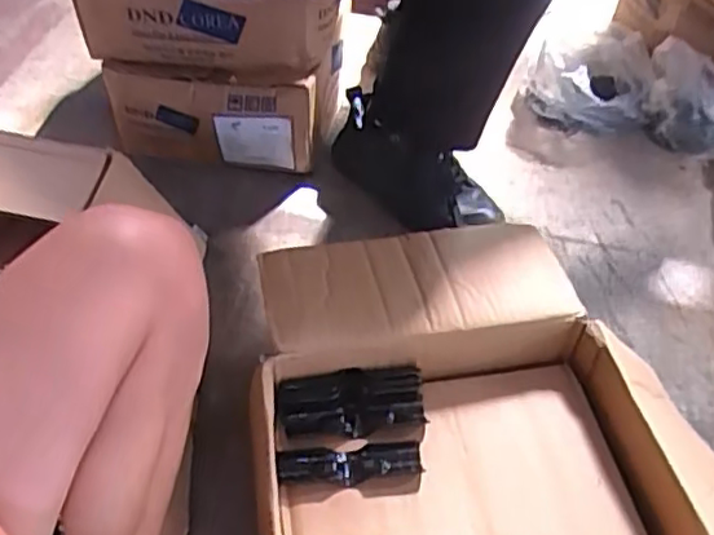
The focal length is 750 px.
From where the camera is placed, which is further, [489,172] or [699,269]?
[489,172]

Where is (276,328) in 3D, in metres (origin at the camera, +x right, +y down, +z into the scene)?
(-0.073, 0.056, 0.683)

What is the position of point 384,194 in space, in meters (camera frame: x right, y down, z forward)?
(0.038, -0.099, 1.015)

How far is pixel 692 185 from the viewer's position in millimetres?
1050

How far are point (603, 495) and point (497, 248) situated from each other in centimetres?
26.0

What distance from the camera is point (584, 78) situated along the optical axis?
1079 mm

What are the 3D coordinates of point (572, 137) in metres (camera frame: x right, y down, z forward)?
(0.323, -0.195, 1.129)

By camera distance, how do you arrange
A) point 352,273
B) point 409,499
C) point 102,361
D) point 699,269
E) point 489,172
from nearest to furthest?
point 102,361
point 409,499
point 352,273
point 699,269
point 489,172

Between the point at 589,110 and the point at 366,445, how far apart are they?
0.680 m

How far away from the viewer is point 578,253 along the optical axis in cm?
96.4

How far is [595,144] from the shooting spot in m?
1.117

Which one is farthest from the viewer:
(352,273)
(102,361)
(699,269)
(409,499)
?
(699,269)

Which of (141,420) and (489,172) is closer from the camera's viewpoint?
(141,420)

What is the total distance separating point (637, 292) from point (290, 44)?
1.741 feet

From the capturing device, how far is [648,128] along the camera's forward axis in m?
1.135

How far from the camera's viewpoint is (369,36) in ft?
4.154

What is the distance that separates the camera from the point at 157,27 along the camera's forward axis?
92.6 centimetres

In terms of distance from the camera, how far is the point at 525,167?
3.529ft

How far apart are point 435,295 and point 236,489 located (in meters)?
0.284

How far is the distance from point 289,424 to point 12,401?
29.1cm

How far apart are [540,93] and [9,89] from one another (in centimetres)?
79.3

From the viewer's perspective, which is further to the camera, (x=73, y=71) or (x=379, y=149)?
(x=73, y=71)

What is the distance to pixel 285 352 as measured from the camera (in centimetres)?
66.8
